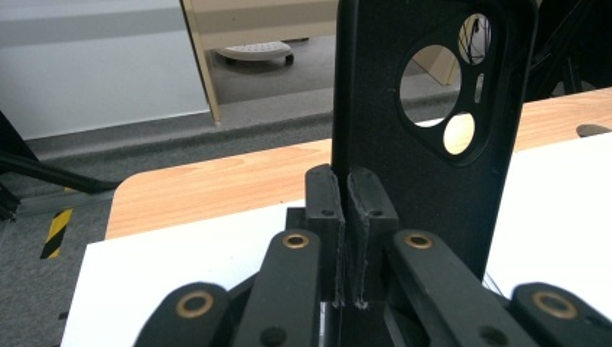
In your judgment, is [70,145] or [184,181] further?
[70,145]

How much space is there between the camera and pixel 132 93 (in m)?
1.186

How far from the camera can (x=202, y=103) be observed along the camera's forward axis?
130.5cm

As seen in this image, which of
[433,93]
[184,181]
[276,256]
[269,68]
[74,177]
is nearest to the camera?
[276,256]

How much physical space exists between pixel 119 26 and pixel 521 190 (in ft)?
3.952

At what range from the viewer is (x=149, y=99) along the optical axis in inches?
48.21

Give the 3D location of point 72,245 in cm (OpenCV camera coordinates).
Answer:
(-72.5, 22.3, 96.2)

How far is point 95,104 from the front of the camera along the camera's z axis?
1.180 meters

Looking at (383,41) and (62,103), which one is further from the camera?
(62,103)

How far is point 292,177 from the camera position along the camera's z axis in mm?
327

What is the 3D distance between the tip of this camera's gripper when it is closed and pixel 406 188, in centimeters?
3.9

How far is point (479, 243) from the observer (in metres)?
0.156

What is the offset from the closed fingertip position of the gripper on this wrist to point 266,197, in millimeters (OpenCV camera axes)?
(-49, 16, 194)

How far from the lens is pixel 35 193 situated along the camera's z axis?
1.106 metres

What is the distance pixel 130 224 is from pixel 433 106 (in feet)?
4.909

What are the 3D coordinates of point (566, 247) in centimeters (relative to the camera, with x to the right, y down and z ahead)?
(20.5, 5.9, 24.5)

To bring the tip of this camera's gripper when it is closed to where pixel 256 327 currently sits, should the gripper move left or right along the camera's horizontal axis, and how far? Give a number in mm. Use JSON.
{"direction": "left", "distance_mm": 17}

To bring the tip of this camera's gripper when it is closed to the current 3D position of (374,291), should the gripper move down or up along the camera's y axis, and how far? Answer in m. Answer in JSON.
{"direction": "down", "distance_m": 0.023}

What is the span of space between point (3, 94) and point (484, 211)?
147.7cm

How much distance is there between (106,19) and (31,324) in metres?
0.908

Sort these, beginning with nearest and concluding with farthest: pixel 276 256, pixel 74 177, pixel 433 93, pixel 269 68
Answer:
pixel 276 256
pixel 74 177
pixel 433 93
pixel 269 68

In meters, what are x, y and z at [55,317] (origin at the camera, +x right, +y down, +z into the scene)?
(-0.659, 0.378, 0.815)

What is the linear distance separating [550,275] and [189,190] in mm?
315

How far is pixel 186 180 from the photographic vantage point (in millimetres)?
325

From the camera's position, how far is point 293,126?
4.549ft

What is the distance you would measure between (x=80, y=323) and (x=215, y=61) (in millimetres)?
1801

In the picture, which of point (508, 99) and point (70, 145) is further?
point (70, 145)
